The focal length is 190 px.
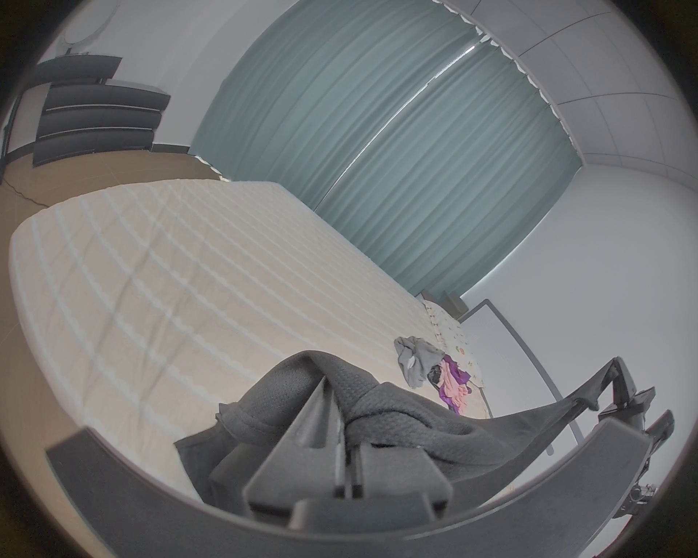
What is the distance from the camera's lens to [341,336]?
57.4 centimetres

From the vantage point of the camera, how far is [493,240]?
1549mm

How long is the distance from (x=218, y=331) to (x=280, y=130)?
1.74 m

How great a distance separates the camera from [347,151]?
136.3 centimetres

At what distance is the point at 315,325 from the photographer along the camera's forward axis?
20.85 inches

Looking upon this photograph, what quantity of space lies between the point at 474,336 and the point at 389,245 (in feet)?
3.59

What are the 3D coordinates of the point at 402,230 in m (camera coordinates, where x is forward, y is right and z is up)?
(1.615, 0.486, 0.431)

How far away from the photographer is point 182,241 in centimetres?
38.1

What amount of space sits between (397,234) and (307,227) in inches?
35.82

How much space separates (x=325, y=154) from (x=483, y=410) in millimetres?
2190

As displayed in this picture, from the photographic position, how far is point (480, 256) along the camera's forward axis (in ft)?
5.39

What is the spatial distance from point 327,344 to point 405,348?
38.7 cm

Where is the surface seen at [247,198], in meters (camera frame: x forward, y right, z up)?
(0.789, -0.478, 0.383)

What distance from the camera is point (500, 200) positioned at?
1.37 metres

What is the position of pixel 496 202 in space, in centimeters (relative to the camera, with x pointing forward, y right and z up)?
(138.3, 136.9, 71.1)

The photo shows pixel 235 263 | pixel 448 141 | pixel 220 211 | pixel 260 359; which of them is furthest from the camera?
pixel 448 141

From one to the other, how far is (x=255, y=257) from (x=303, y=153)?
1306 millimetres

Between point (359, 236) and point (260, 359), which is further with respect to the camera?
point (359, 236)

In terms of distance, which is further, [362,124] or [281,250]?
[362,124]

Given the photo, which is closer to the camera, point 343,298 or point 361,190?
point 343,298

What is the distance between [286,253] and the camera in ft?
2.27

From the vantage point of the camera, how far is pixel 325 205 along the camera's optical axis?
62.25 inches

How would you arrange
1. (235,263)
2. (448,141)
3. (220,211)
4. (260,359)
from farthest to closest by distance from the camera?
(448,141), (220,211), (235,263), (260,359)
